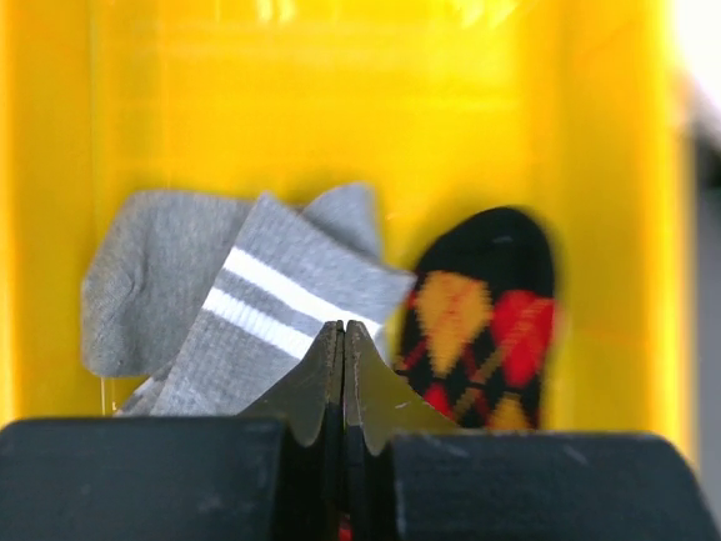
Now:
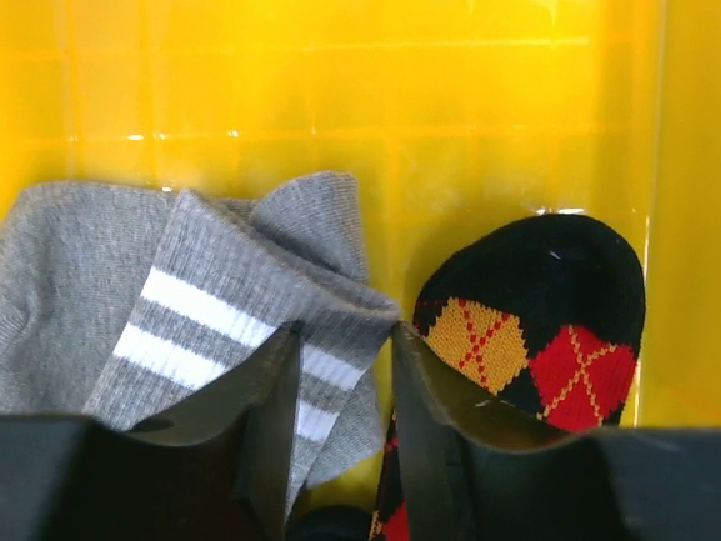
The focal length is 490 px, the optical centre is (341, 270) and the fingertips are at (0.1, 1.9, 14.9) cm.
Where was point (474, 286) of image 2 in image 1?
[452, 260]
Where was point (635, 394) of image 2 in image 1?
[559, 336]
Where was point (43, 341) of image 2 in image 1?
[137, 307]
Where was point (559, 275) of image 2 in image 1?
[505, 252]
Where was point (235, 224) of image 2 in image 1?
[300, 216]
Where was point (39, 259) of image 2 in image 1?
[143, 243]
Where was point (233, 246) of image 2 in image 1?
[296, 232]
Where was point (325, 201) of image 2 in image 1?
[359, 202]
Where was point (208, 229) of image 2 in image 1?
[280, 219]
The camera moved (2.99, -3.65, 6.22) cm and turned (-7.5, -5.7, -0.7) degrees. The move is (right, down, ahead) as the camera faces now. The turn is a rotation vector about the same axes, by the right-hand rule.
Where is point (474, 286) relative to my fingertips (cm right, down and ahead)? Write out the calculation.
In image 1: (452, 260)
Lens distortion: small
Without the rotation = (452, 260) rotated by (7.5, 5.7, 0.7) degrees = (507, 196)
Shift in y = 196 - 286 = -90 px
Pixels from centre = 196 - 270 = -74 px
Depth = (focal length × move down - pixels from centre × move ahead) / shift = (490 × (-3.65) - (-74) × 6.22) / (-90) = (-1788.5 - (-460.28)) / (-90) = -1328.22 / (-90) = 14.8 cm
Right of the camera = (x - centre x) × depth / focal length = (474 - 341) × 14.8 / 490 = 4.0 cm
Down from the camera = (y - centre y) × depth / focal length = (286 - 270) × 14.8 / 490 = 0.5 cm
From the fingertips = (right, down, depth) - fingertips = (4.0, 0.5, 14.8) - (0.1, 1.9, 14.9) = (3.9, -1.4, -0.1) cm
Is that point where the fingertips would close? maybe
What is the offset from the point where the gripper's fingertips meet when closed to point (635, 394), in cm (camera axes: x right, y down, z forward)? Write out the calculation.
In image 1: (559, 336)
Lens distortion: small
Without the rotation = (559, 336) rotated by (7.5, 5.7, 0.7) degrees = (617, 276)
Shift in y = 276 - 394 = -118 px
Pixels from centre = 276 - 270 = 6 px
Depth = (focal length × move down - pixels from centre × move ahead) / shift = (490 × (-3.65) - 6 × 6.22) / (-118) = (-1788.5 - 37.32) / (-118) = -1825.82 / (-118) = 15.5 cm
Right of the camera = (x - centre x) × depth / focal length = (635 - 341) × 15.5 / 490 = 9.3 cm
Down from the camera = (y - centre y) × depth / focal length = (394 - 270) × 15.5 / 490 = 3.9 cm
From the fingertips = (right, down, depth) - fingertips = (9.3, 3.9, 15.5) - (0.1, 1.9, 14.9) = (9.2, 2.0, 0.6) cm
Is that point where the fingertips would close? no
